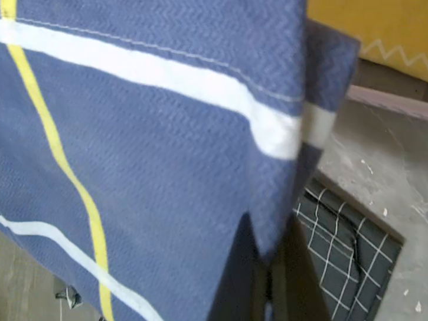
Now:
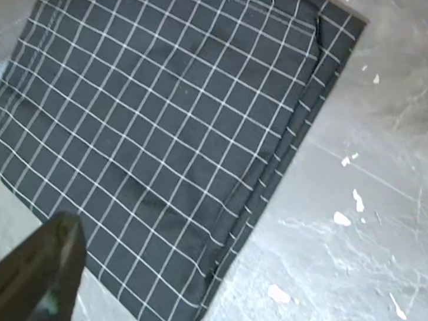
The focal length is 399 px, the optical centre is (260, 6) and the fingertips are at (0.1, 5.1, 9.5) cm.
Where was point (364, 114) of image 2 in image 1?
out of view
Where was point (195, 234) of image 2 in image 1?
out of view
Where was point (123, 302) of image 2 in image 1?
out of view
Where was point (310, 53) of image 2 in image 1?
[351, 275]
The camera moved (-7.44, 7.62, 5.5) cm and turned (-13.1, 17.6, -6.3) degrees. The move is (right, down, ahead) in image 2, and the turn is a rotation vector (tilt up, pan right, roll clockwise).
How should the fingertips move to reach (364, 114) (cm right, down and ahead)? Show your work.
Match in image 1: out of view, so can't triangulate
Depth ≈ 24.1 cm
Right of the camera ≈ 6.3 cm
Down from the camera ≈ 6.1 cm
Offset = (right, down, depth) − fingertips = (6.3, 6.1, 24.1) − (0.1, 5.1, 9.5) = (6.2, 1.0, 14.6) cm
Would the fingertips close on that exact spot? no
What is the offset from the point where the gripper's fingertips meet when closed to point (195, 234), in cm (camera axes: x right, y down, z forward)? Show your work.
Match in image 1: out of view, so can't triangulate
Depth ≈ 23.7 cm
Right of the camera ≈ -3.9 cm
Down from the camera ≈ 12.7 cm
Offset = (right, down, depth) − fingertips = (-3.9, 12.7, 23.7) − (0.1, 5.1, 9.5) = (-4.0, 7.6, 14.2) cm
Would the fingertips close on that exact spot? no
